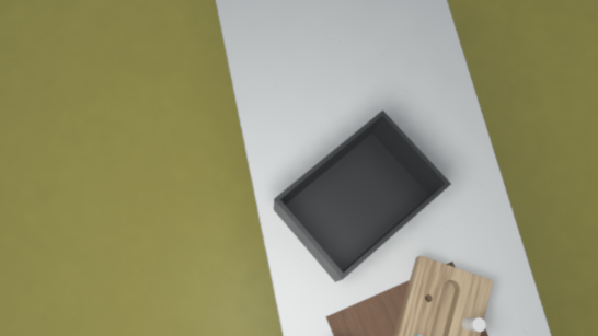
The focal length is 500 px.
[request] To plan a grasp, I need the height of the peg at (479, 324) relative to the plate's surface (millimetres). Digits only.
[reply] 51
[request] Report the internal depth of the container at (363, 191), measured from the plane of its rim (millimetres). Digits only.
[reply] 99
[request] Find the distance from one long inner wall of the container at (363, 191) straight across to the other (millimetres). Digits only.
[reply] 172
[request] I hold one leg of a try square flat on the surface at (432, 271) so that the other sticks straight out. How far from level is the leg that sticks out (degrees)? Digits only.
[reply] 90
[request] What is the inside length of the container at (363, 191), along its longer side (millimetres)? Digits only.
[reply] 253
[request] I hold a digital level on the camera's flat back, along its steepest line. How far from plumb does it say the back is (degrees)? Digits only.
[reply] 74
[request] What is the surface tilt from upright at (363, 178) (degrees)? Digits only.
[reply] 90
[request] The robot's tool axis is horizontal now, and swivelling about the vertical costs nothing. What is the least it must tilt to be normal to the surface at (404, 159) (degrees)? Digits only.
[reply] 1
